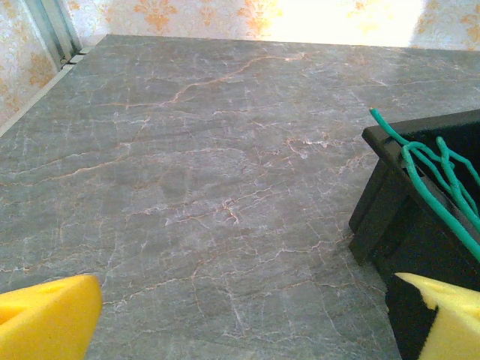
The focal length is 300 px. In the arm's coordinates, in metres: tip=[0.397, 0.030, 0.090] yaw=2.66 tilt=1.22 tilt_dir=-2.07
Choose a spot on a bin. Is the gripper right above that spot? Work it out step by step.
Bin: at (382, 217)
Spot straight below the gripper: (237, 355)
Gap right in the image ~ 0.075 m
Gap up in the image ~ 0.051 m
Image right, in the arm's axes = (cos(yaw), sin(yaw)) = (cos(2.66), sin(2.66)) = (-0.886, 0.463)
Image up, in the arm's axes = (-sin(yaw), cos(yaw)) = (-0.463, -0.886)
Move = gap right * image right + gap up * image up = 0.075 * (-0.886, 0.463) + 0.051 * (-0.463, -0.886) = (-0.090, -0.010) m
New position = tip + move = (0.397, 0.030) + (-0.090, -0.010) = (0.307, 0.020) m
Distance to move = sqrt((-0.090)**2 + (-0.010)**2) = 0.091 m
Lined up (within 0.02 m)? 0.091 >= 0.02, so no
